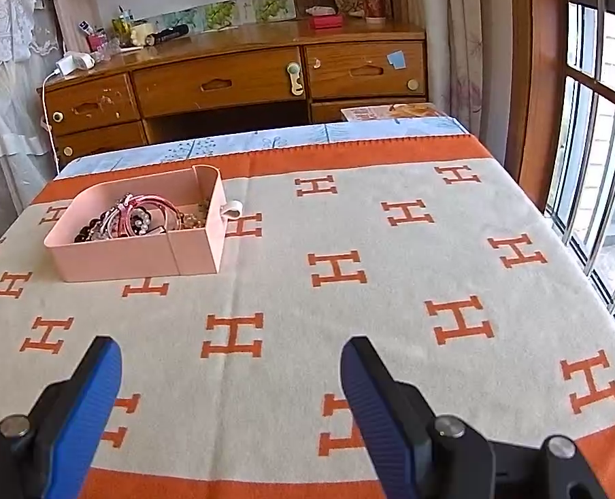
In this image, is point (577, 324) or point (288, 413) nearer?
point (288, 413)

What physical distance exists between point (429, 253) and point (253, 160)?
28.7 cm

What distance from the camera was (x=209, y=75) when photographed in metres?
1.057

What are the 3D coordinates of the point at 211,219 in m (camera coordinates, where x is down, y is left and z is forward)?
(-0.026, 0.085, 0.361)

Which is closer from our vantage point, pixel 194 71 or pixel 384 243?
pixel 384 243

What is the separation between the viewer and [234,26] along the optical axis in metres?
1.438

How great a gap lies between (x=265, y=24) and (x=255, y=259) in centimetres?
129.8

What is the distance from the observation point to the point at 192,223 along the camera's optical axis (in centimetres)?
43.1

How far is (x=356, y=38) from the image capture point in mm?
993

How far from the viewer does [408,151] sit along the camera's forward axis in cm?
53.6

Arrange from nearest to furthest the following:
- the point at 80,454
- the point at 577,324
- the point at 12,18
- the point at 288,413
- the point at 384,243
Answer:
the point at 80,454, the point at 288,413, the point at 577,324, the point at 384,243, the point at 12,18

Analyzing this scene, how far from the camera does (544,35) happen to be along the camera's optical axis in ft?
2.332

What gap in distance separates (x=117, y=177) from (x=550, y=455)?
61.3 cm

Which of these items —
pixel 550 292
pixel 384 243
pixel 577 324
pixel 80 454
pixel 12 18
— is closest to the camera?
pixel 80 454

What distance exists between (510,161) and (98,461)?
1.034 m

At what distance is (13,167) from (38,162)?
0.359 feet

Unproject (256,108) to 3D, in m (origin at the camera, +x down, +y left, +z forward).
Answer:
(-0.402, 0.136, 1.134)

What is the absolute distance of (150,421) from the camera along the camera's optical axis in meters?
0.249

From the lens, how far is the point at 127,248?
351 mm

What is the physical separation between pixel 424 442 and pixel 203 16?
5.535 feet

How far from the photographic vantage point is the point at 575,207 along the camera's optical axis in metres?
0.804

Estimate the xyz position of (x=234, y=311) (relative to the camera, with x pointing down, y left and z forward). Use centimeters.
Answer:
(5.0, 5.9, 33.2)

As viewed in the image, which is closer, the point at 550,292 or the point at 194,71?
the point at 550,292
